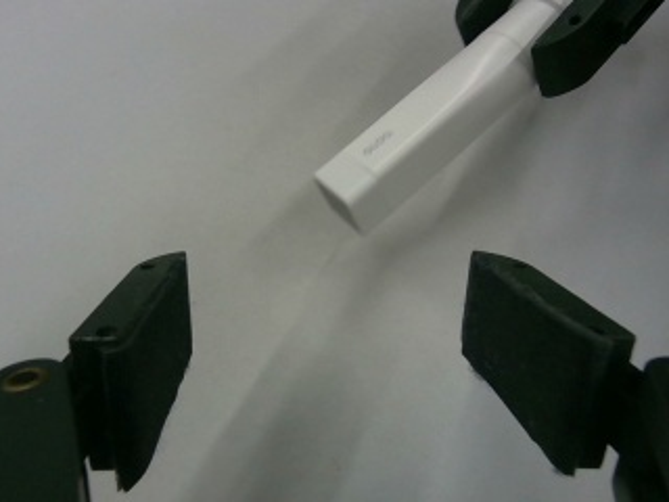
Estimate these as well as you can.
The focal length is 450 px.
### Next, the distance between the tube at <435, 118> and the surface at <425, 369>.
about 7.5 centimetres

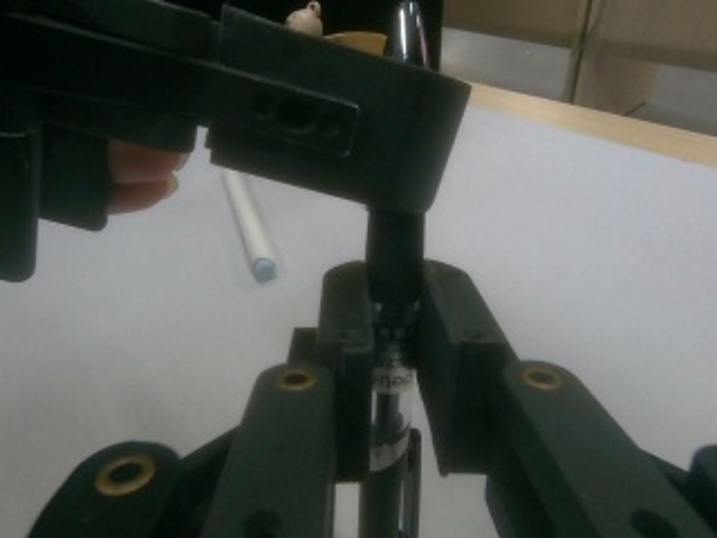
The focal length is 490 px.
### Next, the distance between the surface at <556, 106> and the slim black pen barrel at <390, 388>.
about 45.7 centimetres

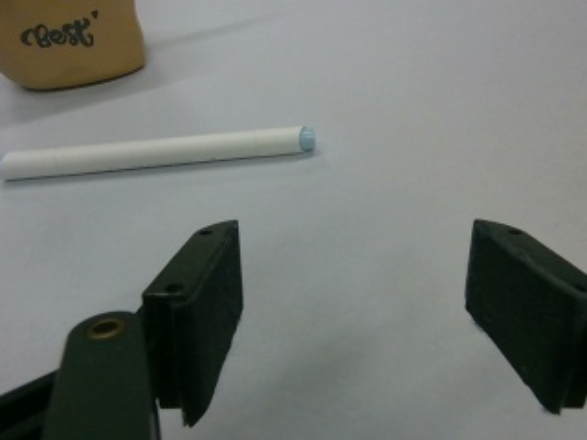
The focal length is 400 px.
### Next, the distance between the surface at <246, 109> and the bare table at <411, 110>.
about 9.1 centimetres

